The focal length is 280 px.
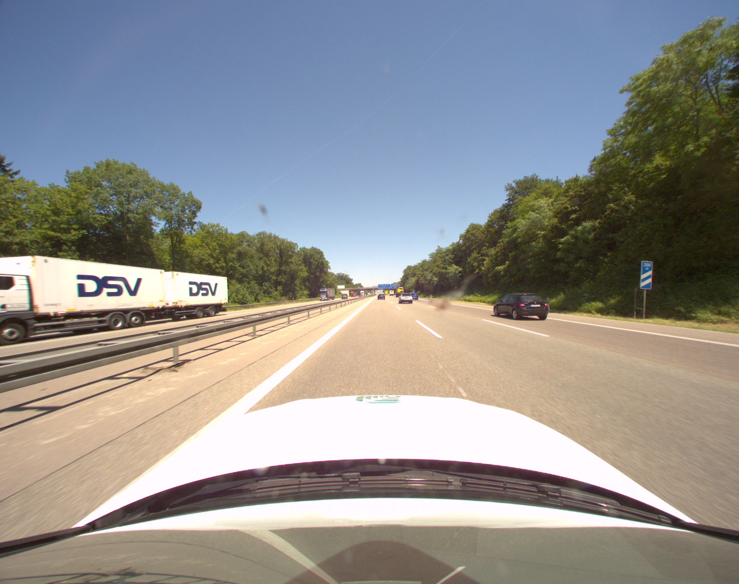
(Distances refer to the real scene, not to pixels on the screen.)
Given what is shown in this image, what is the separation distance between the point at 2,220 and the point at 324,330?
4904cm

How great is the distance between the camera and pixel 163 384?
4753 mm

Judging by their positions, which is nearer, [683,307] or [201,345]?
[201,345]

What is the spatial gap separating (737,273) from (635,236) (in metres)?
5.79

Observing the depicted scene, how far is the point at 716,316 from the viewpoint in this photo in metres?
12.6

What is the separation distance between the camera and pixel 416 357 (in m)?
6.47

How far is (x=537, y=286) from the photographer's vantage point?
31.1 m

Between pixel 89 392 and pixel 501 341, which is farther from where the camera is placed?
pixel 501 341

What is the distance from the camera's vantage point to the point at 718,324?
11524 millimetres

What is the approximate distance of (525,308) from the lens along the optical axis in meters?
14.3

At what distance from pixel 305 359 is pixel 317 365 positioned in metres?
0.78

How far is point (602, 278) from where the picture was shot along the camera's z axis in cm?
2220

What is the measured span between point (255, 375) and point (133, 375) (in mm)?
2370

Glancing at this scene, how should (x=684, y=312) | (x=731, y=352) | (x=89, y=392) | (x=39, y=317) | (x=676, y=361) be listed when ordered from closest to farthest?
1. (x=89, y=392)
2. (x=676, y=361)
3. (x=731, y=352)
4. (x=39, y=317)
5. (x=684, y=312)

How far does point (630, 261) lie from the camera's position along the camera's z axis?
67.7 feet

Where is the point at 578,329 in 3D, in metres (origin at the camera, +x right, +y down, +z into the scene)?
(8.10, 1.53, 11.00)

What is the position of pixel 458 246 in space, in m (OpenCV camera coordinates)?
(21.29, -11.02, 69.89)

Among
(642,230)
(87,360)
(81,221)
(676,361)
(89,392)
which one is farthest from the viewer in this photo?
(81,221)

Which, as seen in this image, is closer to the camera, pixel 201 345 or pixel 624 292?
pixel 201 345

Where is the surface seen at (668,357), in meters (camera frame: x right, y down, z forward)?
(6.56, 1.48, 6.17)

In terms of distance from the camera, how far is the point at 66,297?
1427cm

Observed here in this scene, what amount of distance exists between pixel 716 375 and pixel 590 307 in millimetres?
16814

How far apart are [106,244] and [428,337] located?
63650 mm
